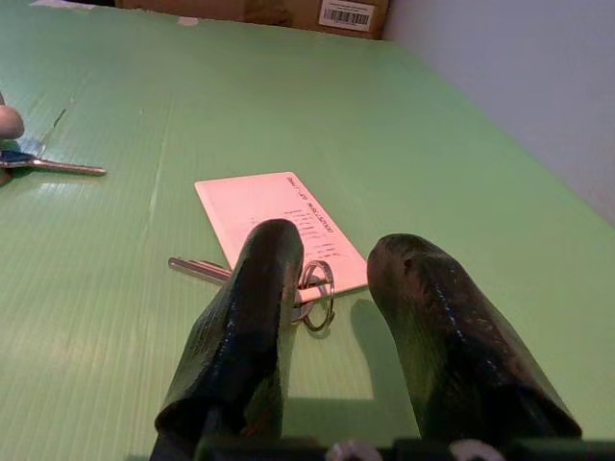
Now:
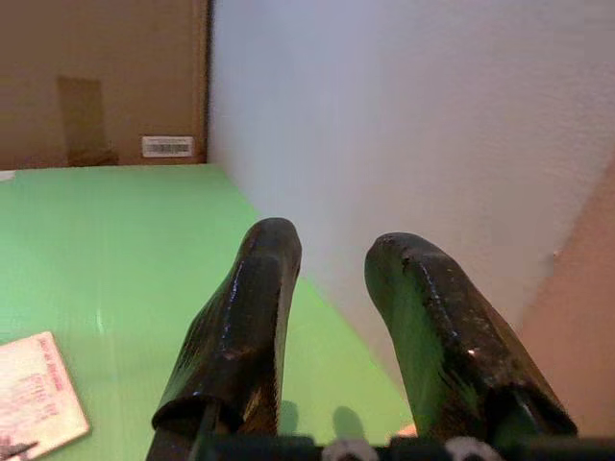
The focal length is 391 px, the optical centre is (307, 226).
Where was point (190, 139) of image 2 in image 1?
[372, 9]
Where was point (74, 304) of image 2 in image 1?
[302, 152]
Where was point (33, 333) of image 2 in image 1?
[273, 171]
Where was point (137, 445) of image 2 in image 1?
hidden
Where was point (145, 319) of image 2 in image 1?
[382, 183]
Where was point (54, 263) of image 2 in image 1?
[265, 109]
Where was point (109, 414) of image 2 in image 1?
hidden
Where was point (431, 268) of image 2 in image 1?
on the gripper
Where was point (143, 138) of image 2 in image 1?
[323, 0]
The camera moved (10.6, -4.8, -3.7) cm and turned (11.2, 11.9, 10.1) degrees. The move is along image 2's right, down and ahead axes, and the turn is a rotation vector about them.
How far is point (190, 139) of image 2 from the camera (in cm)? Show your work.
Match in image 1: (372, 9)
Lens distortion: small
With the camera's turn undone = (372, 9) rotated by (-11.2, -11.9, -10.1) degrees = (259, 100)
Parallax in x = 259 - 190 = 69 px
Pixels from centre = 259 - 307 = -48 px
Depth = (focal length * move right - pixels from centre * move ahead) / parallax = (391 * 10.6 - (-48) * (-3.7)) / 69 = (4144.6 - 177.6) / 69 = 3967 / 69 = 57.5 cm
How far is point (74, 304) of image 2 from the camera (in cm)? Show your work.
Match in image 1: (302, 152)
Lens distortion: small
With the camera's turn undone = (302, 152) rotated by (-11.2, -11.9, -10.1) degrees = (214, 238)
Parallax in x = 214 - 74 = 140 px
Pixels from centre = 214 - 307 = -93 px
Depth = (focal length * move right - pixels from centre * move ahead) / parallax = (391 * 10.6 - (-93) * (-3.7)) / 140 = (4144.6 - 344.1) / 140 = 3800.5 / 140 = 27.1 cm
